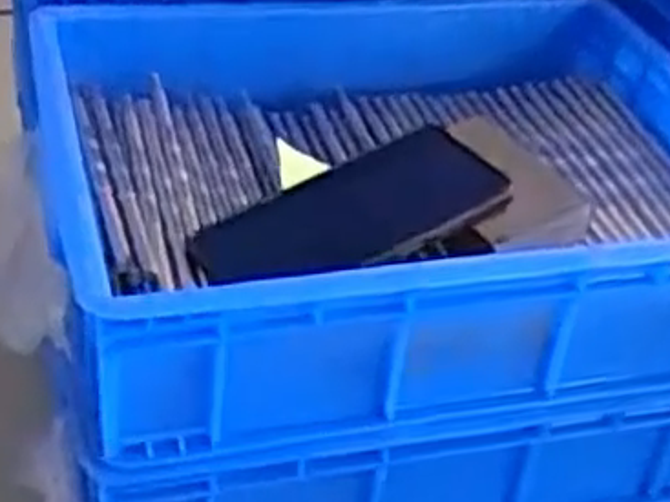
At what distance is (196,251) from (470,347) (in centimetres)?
15.1

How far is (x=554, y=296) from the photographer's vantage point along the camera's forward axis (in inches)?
22.50

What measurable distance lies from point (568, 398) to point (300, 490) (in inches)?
6.20

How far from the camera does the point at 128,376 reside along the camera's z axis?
52.4 centimetres

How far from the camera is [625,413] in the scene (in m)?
0.643

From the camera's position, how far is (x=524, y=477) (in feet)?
2.146

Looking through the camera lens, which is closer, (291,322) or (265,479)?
(291,322)

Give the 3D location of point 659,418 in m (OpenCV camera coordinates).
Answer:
(0.189, 0.098, 0.655)

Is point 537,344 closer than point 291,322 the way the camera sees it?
No

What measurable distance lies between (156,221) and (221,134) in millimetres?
103

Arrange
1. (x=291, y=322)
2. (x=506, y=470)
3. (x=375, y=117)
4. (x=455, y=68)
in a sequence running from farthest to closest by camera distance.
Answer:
(x=455, y=68)
(x=375, y=117)
(x=506, y=470)
(x=291, y=322)

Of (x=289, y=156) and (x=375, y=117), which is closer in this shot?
(x=289, y=156)

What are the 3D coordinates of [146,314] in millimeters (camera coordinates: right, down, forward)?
(-82, 28, 490)

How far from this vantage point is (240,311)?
1.670ft

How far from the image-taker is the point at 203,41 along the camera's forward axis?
76.9cm

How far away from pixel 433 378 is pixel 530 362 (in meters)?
0.054

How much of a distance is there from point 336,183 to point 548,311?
13.2cm

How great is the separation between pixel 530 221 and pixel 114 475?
252 mm

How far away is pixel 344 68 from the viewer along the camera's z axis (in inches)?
31.81

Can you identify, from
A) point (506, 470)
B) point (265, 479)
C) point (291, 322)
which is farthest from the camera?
point (506, 470)

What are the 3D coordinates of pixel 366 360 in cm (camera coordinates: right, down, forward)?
(1.6, 5.5, 56.9)

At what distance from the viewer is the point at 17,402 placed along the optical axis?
1.064 m

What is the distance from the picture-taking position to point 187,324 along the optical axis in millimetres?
503
